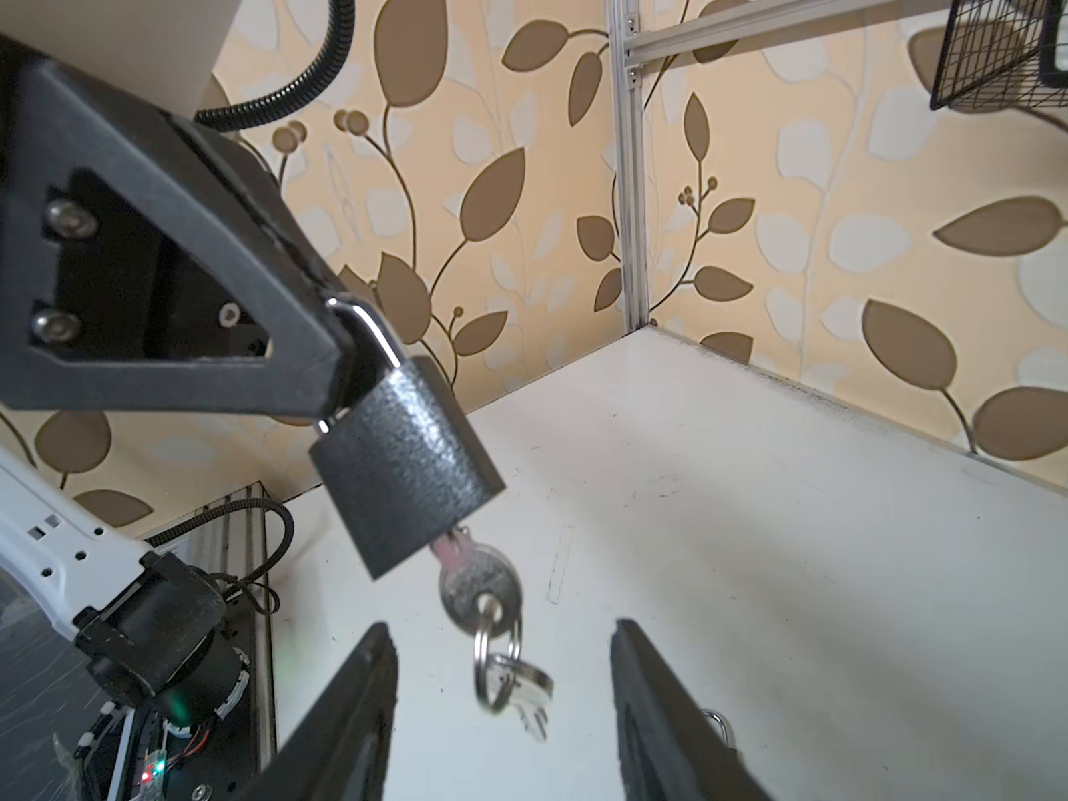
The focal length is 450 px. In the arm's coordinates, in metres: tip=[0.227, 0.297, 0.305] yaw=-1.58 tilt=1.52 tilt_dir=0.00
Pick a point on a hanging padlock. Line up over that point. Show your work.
Hanging padlock: pixel (402, 470)
Where the gripper would land: (499, 645)
Gap right in the image ≈ -0.011 m
Gap up in the image ≈ 0.007 m
Image right, in the arm's axes = (cos(yaw), sin(yaw)) = (cos(-1.58), sin(-1.58)) = (-0.009, -1.000)
Image up, in the arm's axes = (-sin(yaw), cos(yaw)) = (1.000, -0.009)
Move = gap right × image right + gap up × image up = -0.011 × (-0.009, -1.000) + 0.007 × (1.000, -0.009) = (0.007, 0.011) m
Goal = tip + move = (0.227, 0.297) + (0.007, 0.011) = (0.234, 0.308) m
Distance to move = √(0.007² + 0.011²) = 0.013 m
Lined up before moving (within 0.02 m)? 0.013 < 0.02, so yes
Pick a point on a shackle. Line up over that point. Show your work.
Shackle: pixel (374, 333)
Where the gripper would land: (499, 645)
Gap right in the image ≈ -0.014 m
Gap up in the image ≈ 0.025 m
Image right, in the arm's axes = (cos(yaw), sin(yaw)) = (cos(-1.58), sin(-1.58)) = (-0.009, -1.000)
Image up, in the arm's axes = (-sin(yaw), cos(yaw)) = (1.000, -0.009)
Move = gap right × image right + gap up × image up = -0.014 × (-0.009, -1.000) + 0.025 × (1.000, -0.009) = (0.025, 0.014) m
Goal = tip + move = (0.227, 0.297) + (0.025, 0.014) = (0.252, 0.311) m
Distance to move = √(0.025² + 0.014²) = 0.029 m
Lined up before moving (within 0.02 m)? 0.029 ≥ 0.02, so no
